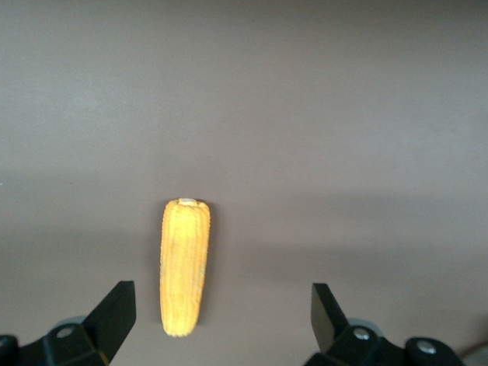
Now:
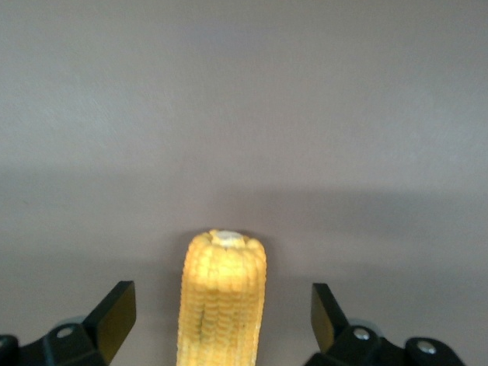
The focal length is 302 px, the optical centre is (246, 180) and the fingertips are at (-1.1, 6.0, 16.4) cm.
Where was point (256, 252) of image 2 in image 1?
[202, 208]
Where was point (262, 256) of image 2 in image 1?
[206, 211]
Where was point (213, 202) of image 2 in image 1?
[181, 182]
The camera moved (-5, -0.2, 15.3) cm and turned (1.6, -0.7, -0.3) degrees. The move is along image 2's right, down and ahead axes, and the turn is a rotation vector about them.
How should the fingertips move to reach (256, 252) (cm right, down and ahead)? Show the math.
Match in image 1: (202, 208)
Lens distortion: small
Without the rotation = (202, 208) rotated by (-1.6, 0.7, 0.3) degrees = (205, 216)
Shift in x = 205 − 256 = -51 px
Pixels from centre = 205 − 246 = -41 px
Depth = (focal length × move right − pixels from centre × move ahead) / shift = (302 × (-5) − (-41) × 15.3) / (-51) = (-1510 − (-627.3)) / (-51) = -882.7 / (-51) = 17.3 cm
Right of the camera = (x − centre x) × depth / focal length = (256 − 246) × 17.3 / 302 = 0.6 cm
Down from the camera = (y − centre y) × depth / focal length = (252 − 180) × 17.3 / 302 = 4.1 cm
Offset = (right, down, depth) − fingertips = (0.6, 4.1, 17.3) − (-1.1, 6.0, 16.4) = (1.7, -1.9, 0.9) cm
Between the fingers? maybe
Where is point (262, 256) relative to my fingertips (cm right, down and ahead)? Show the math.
Match in image 1: (206, 211)
Lens distortion: small
Without the rotation = (206, 211) rotated by (-1.6, 0.7, 0.3) degrees = (209, 219)
Shift in x = 209 − 262 = -53 px
Pixels from centre = 209 − 246 = -37 px
Depth = (focal length × move right − pixels from centre × move ahead) / shift = (302 × (-5) − (-37) × 15.3) / (-53) = (-1510 − (-566.1)) / (-53) = -943.9 / (-53) = 17.8 cm
Right of the camera = (x − centre x) × depth / focal length = (262 − 246) × 17.8 / 302 = 0.9 cm
Down from the camera = (y − centre y) × depth / focal length = (256 − 180) × 17.8 / 302 = 4.5 cm
Offset = (right, down, depth) − fingertips = (0.9, 4.5, 17.8) − (-1.1, 6.0, 16.4) = (2.0, -1.5, 1.4) cm
Between the fingers? no
